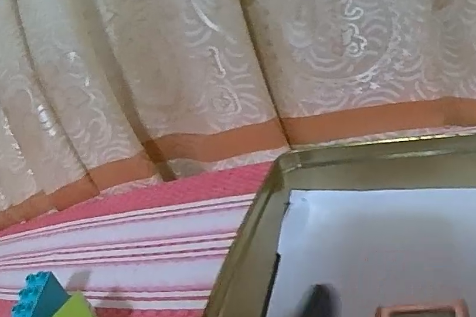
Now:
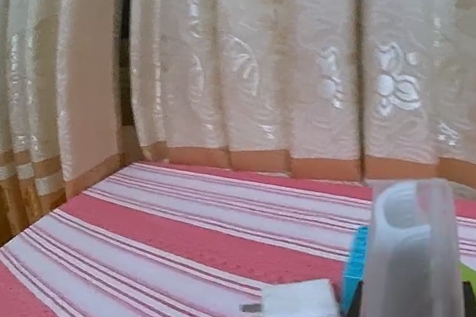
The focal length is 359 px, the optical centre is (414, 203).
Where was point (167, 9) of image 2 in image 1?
out of view
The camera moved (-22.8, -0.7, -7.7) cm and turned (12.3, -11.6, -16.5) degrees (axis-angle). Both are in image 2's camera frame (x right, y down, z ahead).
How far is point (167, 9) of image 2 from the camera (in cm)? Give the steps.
Same point in image 1: out of view, so can't triangulate
Depth ≈ 34.7 cm
